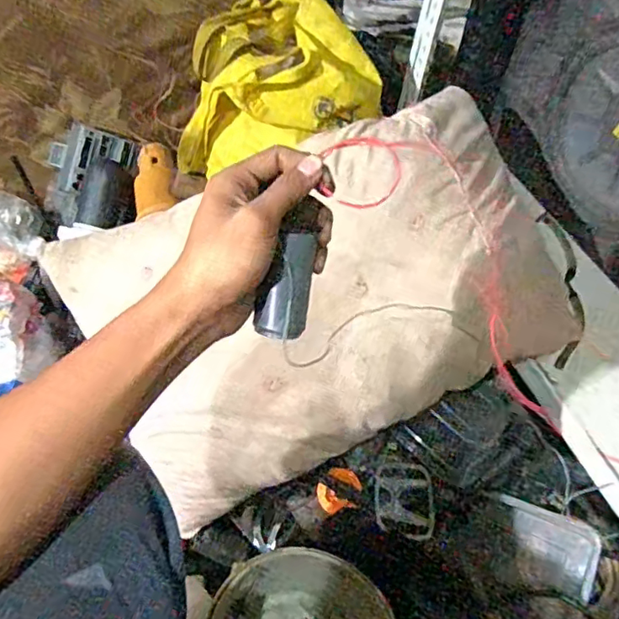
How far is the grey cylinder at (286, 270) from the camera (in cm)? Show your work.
Endpoints: (302, 201), (279, 340)
True size ≈ 9.5 cm
Size in pixels = √((302 - 279)² + (340 - 201)²) = 141 px
Focal length ≈ 560 px
Distance = focal length × true size / size in pixels = 560 × 9.5 / 141 = 37.7 cm
